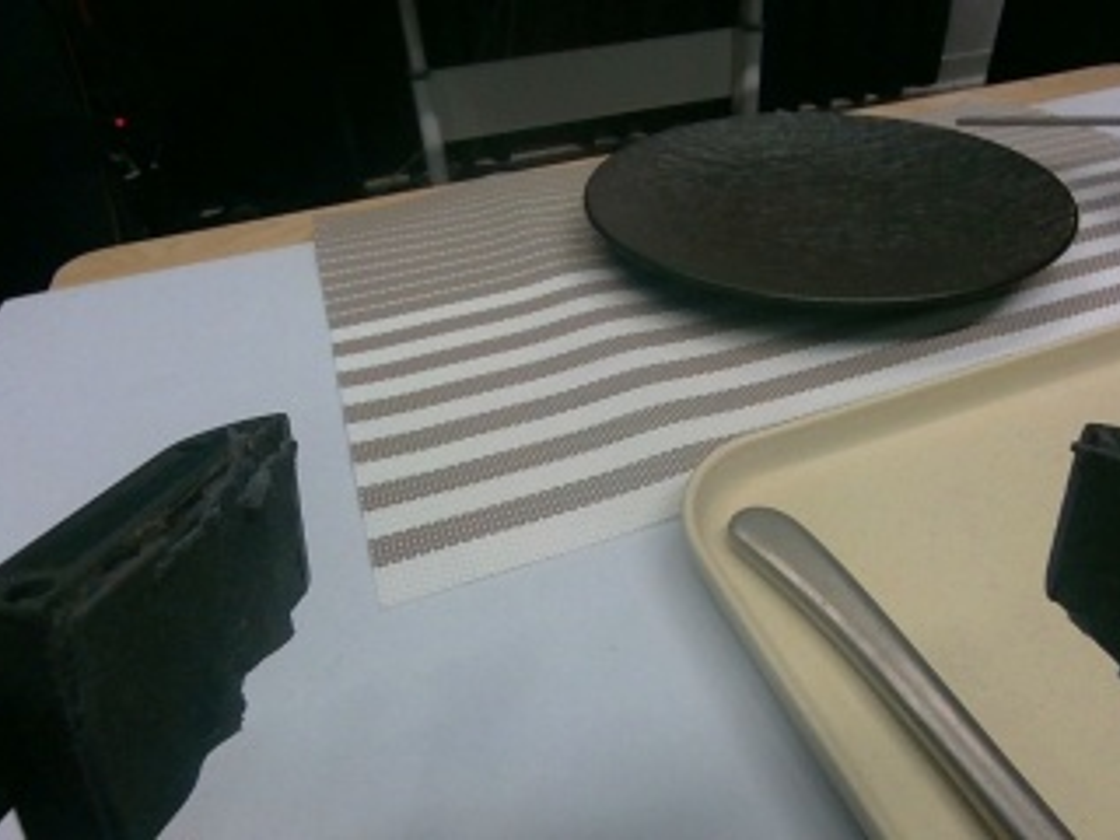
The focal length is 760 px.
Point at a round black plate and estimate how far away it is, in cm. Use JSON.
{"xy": [813, 208], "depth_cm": 35.7}
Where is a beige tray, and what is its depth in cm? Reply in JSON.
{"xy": [922, 474], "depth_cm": 22.0}
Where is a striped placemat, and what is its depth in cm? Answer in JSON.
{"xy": [547, 383], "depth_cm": 27.0}
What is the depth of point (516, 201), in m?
0.404
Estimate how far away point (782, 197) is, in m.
0.367
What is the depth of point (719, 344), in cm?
28.4
